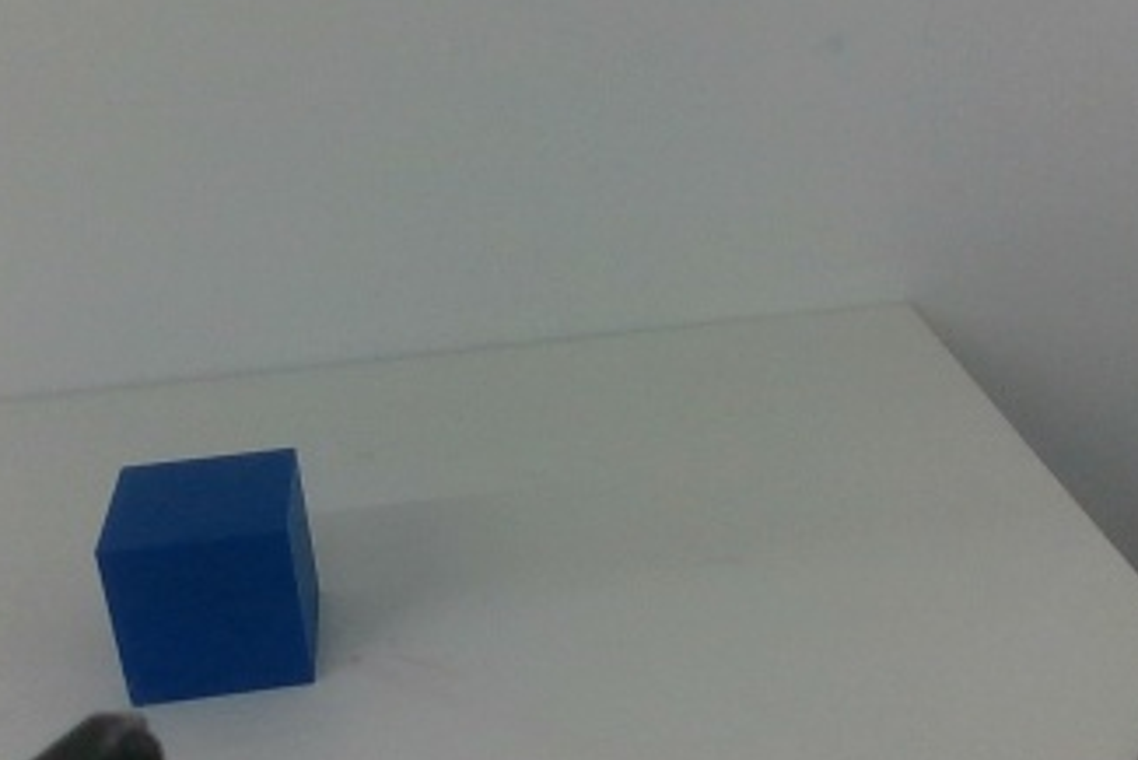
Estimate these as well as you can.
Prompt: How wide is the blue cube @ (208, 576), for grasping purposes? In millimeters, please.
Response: 56 mm

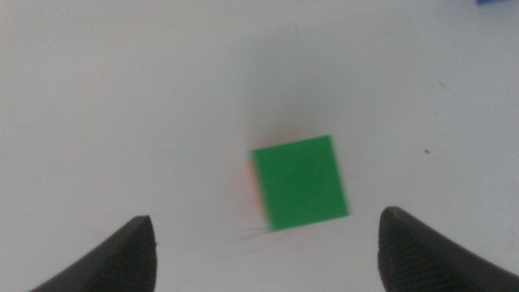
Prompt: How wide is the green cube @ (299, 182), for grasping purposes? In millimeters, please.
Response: 46 mm

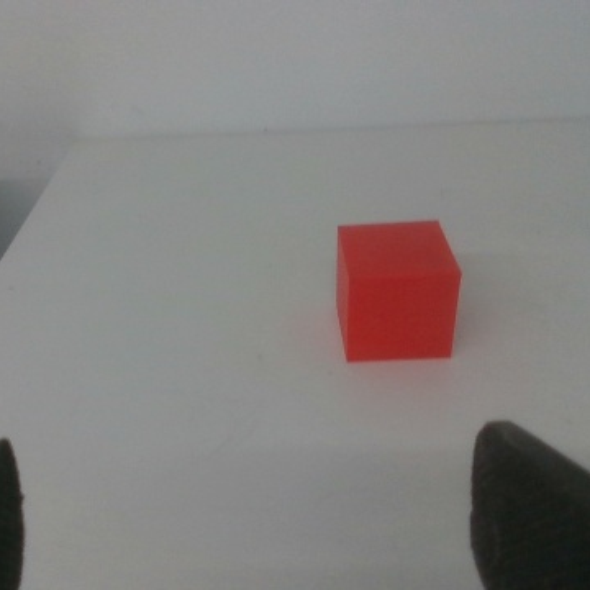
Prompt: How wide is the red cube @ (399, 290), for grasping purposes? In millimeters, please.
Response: 55 mm

